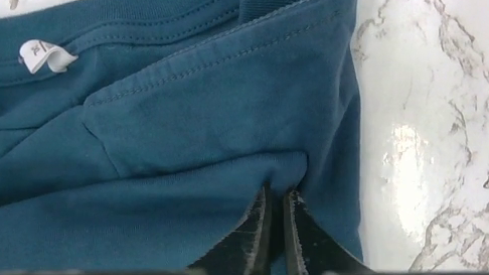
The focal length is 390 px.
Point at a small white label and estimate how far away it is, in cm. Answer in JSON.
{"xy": [36, 52], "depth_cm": 14.5}
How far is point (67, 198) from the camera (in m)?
0.157
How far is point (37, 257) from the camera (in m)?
0.158
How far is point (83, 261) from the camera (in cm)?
15.6
